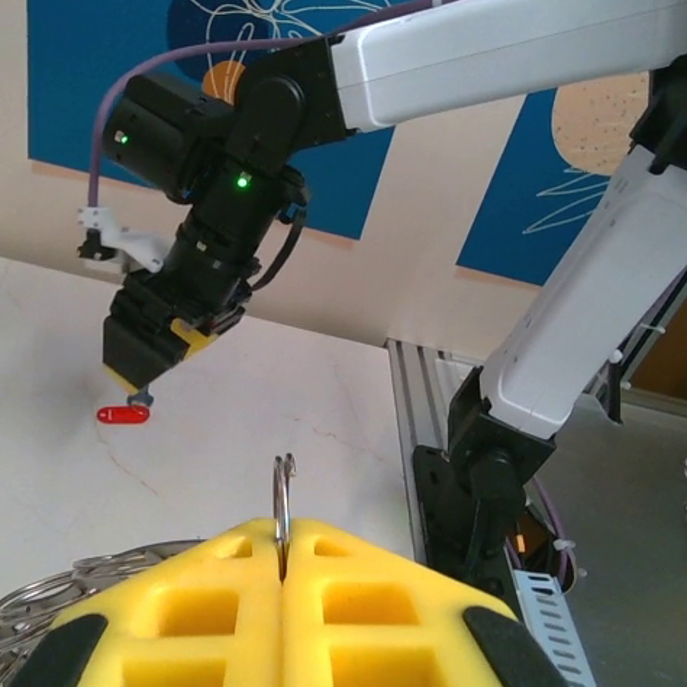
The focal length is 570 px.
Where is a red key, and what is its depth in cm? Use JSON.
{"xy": [109, 415], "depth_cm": 53.3}
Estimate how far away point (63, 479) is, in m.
0.465
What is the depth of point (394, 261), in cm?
71.2
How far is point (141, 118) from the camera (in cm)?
36.7
